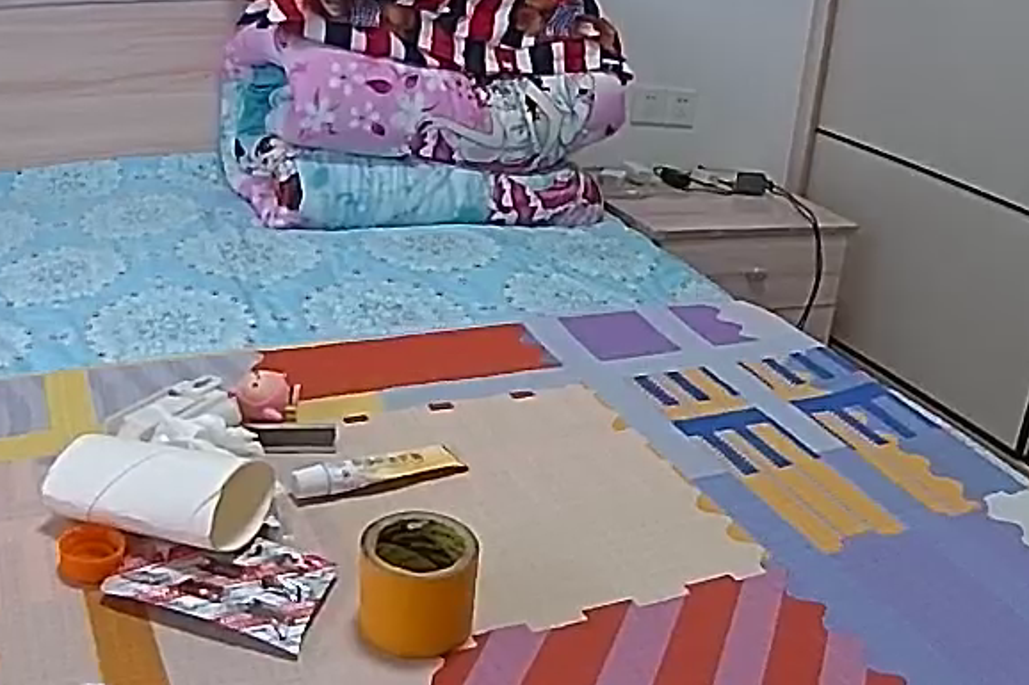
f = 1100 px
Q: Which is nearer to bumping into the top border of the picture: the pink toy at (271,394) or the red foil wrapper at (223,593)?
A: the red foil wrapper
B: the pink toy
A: B
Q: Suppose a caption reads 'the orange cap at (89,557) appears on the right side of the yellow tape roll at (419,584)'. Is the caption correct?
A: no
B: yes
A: A
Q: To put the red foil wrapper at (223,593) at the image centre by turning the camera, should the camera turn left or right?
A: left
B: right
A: A
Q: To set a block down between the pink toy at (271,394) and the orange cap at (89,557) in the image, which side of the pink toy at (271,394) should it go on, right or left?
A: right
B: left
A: B
